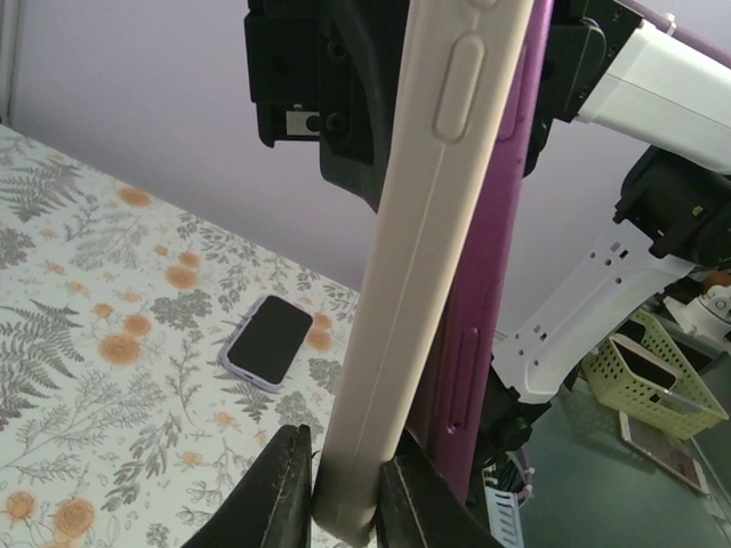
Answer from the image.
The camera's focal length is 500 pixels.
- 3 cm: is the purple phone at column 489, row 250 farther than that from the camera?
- yes
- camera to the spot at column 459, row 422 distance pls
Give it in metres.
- 0.082 m
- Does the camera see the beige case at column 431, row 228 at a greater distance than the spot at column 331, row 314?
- no
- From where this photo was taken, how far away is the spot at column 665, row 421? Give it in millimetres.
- 882 mm
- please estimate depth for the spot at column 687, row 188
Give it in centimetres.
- 38.5 cm
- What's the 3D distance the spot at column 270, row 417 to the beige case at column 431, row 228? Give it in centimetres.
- 50.8 cm
